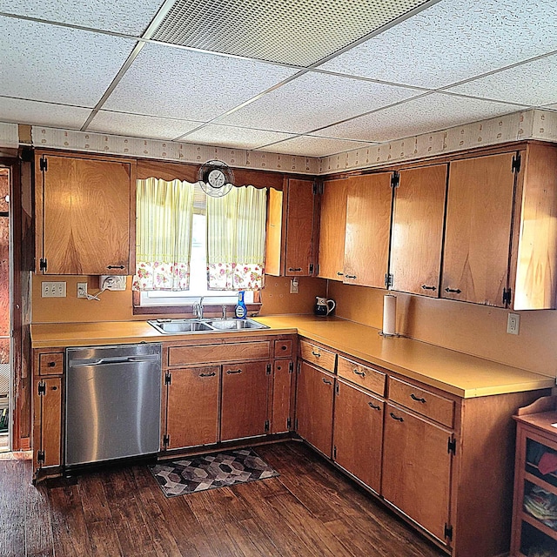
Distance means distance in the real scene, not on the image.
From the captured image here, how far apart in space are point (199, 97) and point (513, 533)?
2.68m

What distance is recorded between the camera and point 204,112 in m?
3.10

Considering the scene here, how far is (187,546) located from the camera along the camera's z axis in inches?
116

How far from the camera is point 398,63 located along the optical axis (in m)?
2.10

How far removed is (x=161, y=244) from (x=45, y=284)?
883 millimetres

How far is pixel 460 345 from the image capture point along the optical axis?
3.59 metres

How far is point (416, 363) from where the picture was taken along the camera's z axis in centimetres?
322

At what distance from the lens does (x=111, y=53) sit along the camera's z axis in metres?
2.07

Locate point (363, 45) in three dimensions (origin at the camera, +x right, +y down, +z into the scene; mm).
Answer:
(289, -793, 1922)

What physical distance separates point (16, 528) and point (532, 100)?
3389mm

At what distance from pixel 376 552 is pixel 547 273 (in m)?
1.70

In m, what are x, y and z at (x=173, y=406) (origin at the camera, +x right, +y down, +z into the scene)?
(-0.73, 0.89, 3.93)

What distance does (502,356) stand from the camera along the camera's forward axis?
129 inches

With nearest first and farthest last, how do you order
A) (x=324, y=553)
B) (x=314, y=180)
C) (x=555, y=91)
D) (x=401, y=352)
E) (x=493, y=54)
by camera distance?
(x=493, y=54)
(x=555, y=91)
(x=324, y=553)
(x=401, y=352)
(x=314, y=180)

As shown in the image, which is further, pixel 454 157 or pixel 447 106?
pixel 454 157

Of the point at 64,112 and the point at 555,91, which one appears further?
the point at 64,112

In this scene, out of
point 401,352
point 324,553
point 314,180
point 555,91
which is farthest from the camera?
point 314,180

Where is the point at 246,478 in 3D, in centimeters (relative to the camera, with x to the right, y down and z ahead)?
(-21, 132, 374)

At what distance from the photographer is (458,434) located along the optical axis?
9.12ft

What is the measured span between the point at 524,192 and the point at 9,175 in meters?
3.26

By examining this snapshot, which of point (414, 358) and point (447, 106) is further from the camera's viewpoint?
point (414, 358)

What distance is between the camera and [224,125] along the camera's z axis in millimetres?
3467

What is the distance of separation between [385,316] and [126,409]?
1915mm
